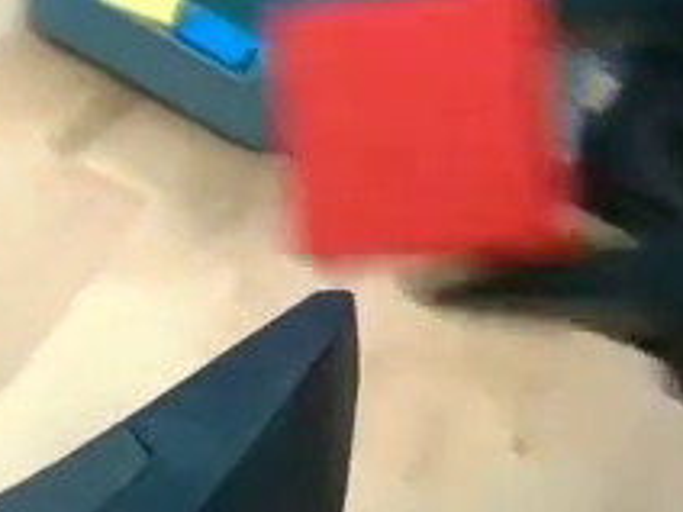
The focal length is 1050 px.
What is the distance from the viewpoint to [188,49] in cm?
46.0

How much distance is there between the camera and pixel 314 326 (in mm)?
98

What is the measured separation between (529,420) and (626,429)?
51 millimetres

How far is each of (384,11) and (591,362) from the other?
0.38 meters

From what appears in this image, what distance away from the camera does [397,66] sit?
11.5cm

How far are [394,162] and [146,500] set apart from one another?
0.06 m

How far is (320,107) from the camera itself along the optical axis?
118 mm

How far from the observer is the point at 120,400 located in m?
0.36

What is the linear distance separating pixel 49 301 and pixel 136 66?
137 millimetres

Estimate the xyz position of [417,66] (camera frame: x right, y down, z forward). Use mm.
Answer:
(9, -21, 115)

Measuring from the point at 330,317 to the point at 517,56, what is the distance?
36 mm

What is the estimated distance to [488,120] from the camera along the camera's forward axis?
0.371 ft

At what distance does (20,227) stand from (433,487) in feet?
0.58

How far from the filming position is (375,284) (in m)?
0.45

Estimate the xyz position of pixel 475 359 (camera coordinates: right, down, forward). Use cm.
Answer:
(5.8, 4.3, 44.3)

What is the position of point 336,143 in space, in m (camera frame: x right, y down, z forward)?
(0.000, -0.013, 0.118)

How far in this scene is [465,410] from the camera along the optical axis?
0.42m

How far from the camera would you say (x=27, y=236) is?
1.300ft
